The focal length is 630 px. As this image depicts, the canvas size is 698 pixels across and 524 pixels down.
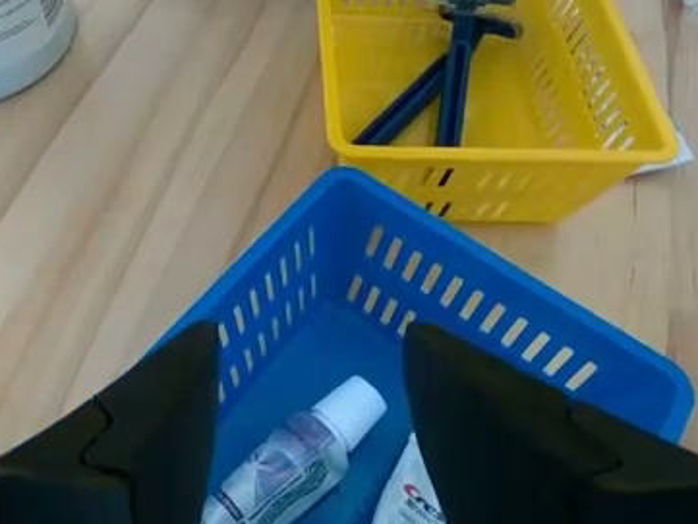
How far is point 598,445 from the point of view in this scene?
2.65 inches

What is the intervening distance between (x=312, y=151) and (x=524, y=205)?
0.089 m

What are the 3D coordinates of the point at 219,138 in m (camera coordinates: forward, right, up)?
(0.267, -0.057, 0.054)

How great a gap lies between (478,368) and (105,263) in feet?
0.585

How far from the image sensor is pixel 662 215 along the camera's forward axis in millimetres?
276

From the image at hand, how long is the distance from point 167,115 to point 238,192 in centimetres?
5.4

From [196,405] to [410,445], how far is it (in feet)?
0.411

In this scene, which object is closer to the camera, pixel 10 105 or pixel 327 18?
pixel 327 18

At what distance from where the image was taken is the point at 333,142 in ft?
0.652

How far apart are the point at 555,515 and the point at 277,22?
291 mm

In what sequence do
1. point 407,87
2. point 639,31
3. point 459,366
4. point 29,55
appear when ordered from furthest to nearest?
point 639,31, point 407,87, point 29,55, point 459,366

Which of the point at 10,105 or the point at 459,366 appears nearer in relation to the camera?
the point at 459,366

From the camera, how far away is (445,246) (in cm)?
18.7

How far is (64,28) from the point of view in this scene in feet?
0.888

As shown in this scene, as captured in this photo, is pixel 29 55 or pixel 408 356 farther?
pixel 29 55

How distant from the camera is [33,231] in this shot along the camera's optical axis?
230 mm

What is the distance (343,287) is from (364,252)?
21mm

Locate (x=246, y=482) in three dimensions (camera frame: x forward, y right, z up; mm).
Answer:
(170, -28, -60)

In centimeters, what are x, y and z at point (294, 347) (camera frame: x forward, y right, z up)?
(21.8, -1.9, -3.0)

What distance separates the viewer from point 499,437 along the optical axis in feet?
0.249

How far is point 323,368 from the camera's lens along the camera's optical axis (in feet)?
0.710

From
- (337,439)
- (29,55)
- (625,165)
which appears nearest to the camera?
(337,439)

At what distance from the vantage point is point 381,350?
0.223m
